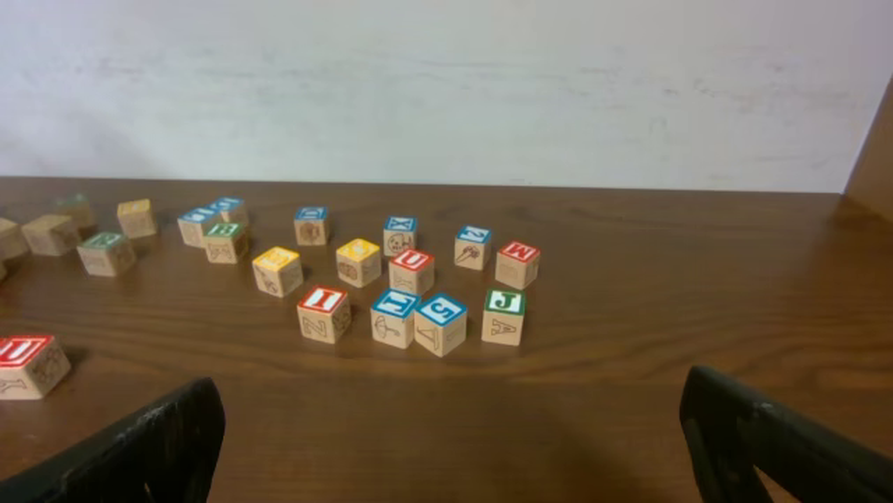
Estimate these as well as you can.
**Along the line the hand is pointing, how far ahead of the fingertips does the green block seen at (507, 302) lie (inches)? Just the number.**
8.9

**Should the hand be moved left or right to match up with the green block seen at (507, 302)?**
right

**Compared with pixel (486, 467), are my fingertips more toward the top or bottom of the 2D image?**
top

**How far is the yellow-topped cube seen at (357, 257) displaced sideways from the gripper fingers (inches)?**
left by 3.0

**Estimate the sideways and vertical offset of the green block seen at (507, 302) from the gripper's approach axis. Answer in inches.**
right by 1.9, down by 4.3

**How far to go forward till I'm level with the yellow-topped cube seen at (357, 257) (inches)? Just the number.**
11.4

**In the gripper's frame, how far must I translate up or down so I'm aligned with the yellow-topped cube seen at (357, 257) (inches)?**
down by 4.0

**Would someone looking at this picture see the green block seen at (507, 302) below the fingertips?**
no

